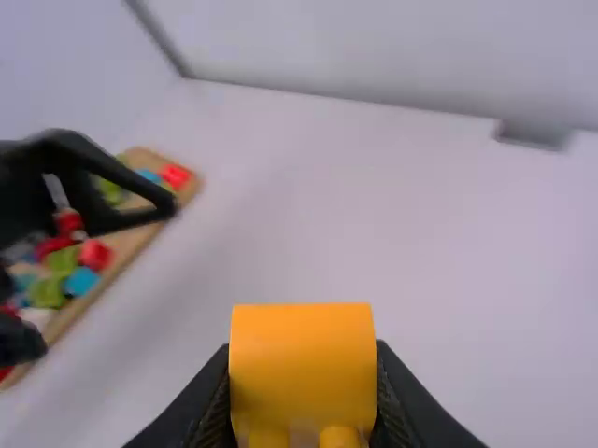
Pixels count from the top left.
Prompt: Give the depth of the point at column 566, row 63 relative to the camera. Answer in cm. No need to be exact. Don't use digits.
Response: thirty-two centimetres

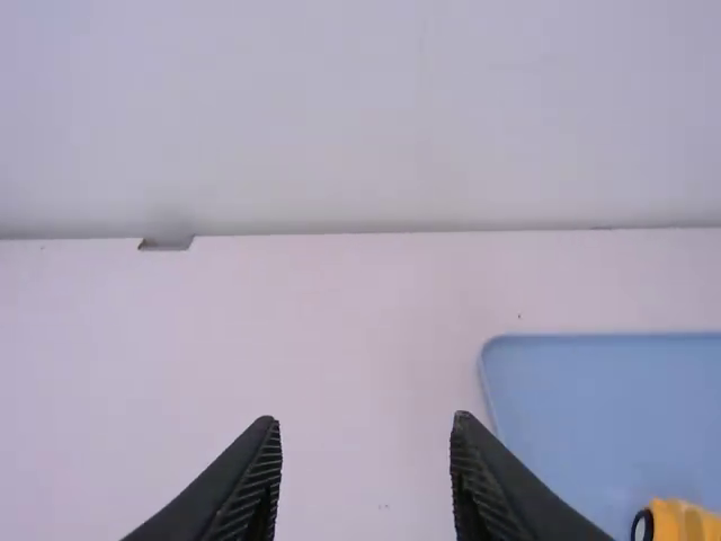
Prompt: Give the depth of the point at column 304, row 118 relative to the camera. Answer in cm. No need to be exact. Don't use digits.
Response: fifty centimetres

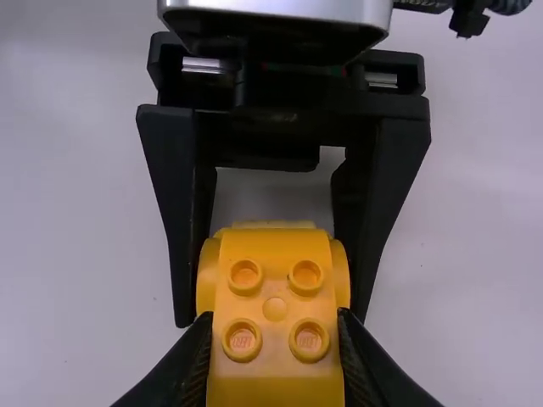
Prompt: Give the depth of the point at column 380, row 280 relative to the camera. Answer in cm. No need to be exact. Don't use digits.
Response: fifteen centimetres

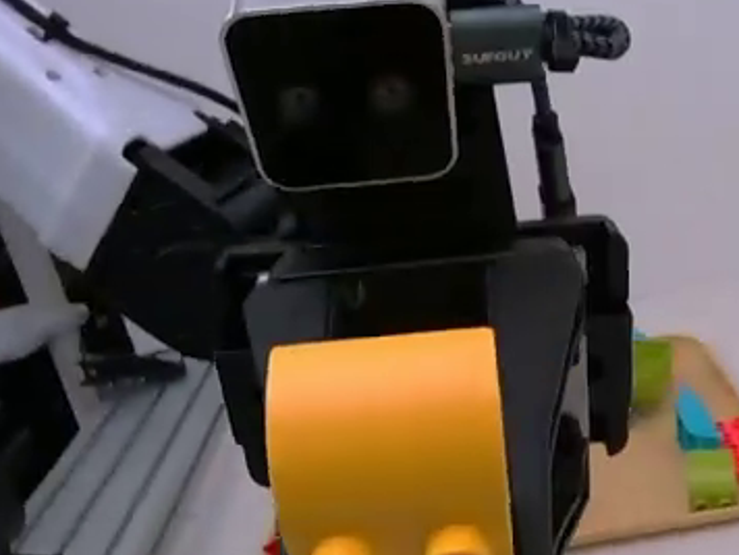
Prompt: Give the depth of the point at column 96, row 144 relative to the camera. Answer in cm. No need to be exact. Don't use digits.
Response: twenty-eight centimetres

